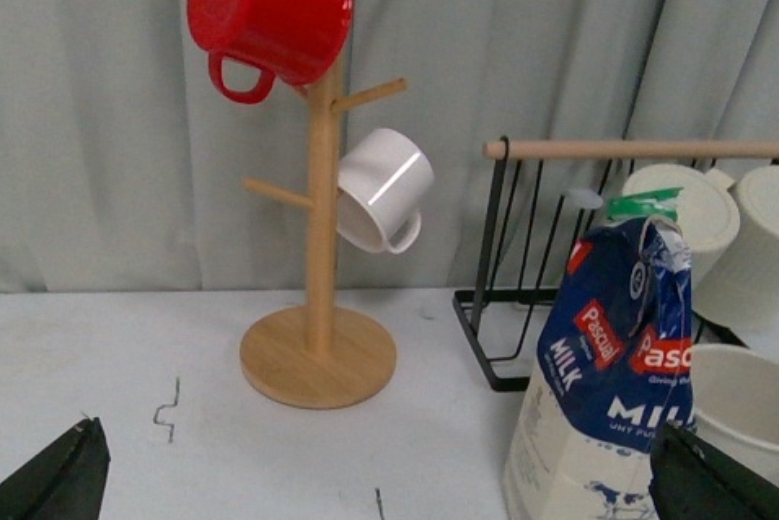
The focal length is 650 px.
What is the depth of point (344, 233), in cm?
51.5
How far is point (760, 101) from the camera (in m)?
0.525
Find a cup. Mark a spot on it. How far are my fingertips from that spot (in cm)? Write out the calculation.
Where the fingertips would meet: at (364, 425), depth ~ 10.2 cm
Cup: at (385, 173), depth ~ 46.8 cm
Ahead = object depth - fingertip depth = 46.8 - 10.2 = 36.6 cm
Right of the fingertips ~ 4.7 cm
Down from the fingertips ~ -10.4 cm
Total distance = sqrt(ahead**2 + right**2 + down**2) = sqrt(36.6**2 + 4.7**2 + (-10.4)**2) = 38.3 cm
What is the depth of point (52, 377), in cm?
51.3
